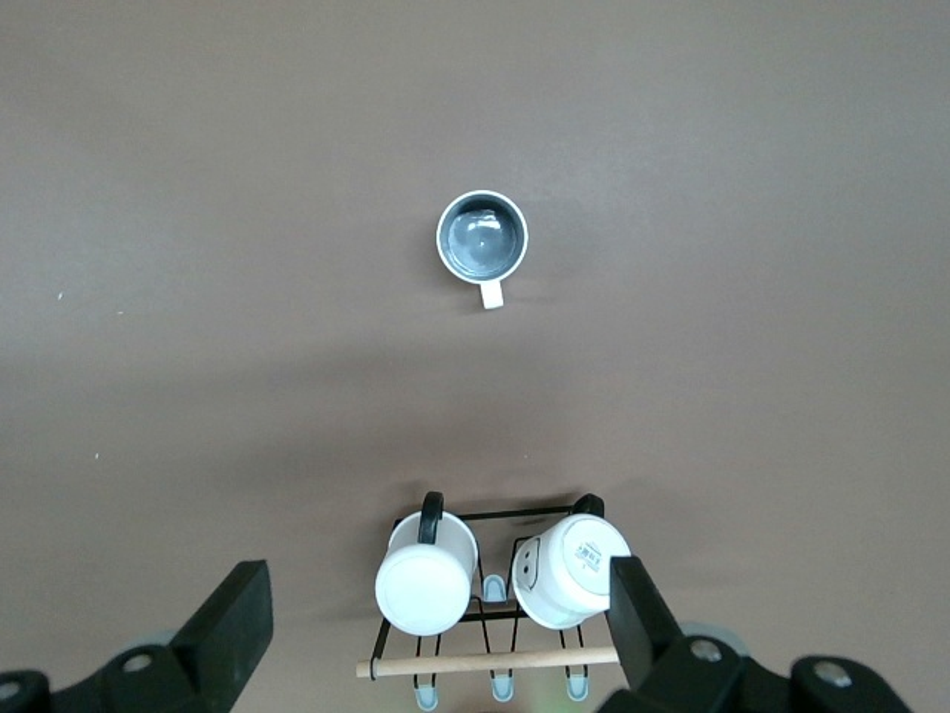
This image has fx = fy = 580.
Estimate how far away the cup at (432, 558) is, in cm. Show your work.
True span ~ 11.5 cm
Edge pixels: (407, 631), (449, 514)
Span in the image = sqrt((449 - 407)**2 + (631 - 514)**2) = 124 px
Depth = focal length * true span / span in the image = 580 * 11.5 / 124 = 53.8 cm
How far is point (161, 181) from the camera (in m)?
0.61
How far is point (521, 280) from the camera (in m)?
0.62
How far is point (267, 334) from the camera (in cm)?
64.0
